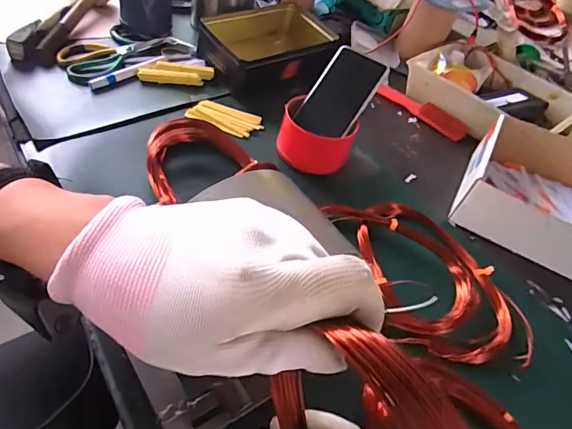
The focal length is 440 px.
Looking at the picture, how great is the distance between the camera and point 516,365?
0.494m

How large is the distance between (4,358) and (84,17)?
0.630 metres

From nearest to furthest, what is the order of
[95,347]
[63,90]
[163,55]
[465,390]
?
[95,347]
[465,390]
[63,90]
[163,55]

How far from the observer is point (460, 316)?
50.6 centimetres

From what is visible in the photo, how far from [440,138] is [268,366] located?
0.660 metres

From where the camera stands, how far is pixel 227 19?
76.0cm

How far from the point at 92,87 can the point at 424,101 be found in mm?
553

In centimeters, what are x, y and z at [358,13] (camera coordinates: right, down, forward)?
(14.1, -41.6, 91.7)

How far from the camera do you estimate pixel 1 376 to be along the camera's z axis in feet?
1.635

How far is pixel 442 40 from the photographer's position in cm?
86.0

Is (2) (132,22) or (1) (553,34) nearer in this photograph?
(2) (132,22)

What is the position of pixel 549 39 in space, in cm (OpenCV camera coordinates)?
(59.8, -41.3, 110.9)

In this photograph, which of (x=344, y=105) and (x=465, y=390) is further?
(x=344, y=105)

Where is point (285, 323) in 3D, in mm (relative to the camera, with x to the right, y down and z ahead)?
(-2, 42, 179)

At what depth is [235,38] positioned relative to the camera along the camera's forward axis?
799 mm

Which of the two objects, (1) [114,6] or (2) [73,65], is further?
(1) [114,6]

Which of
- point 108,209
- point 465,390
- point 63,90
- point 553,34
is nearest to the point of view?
point 108,209

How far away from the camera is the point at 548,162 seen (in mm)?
704

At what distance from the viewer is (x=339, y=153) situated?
60.9 cm

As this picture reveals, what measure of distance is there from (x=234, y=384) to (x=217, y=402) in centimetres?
2.1

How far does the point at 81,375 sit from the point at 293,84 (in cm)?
56.7

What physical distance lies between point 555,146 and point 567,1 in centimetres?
70.1

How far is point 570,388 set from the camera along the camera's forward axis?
19.80 inches
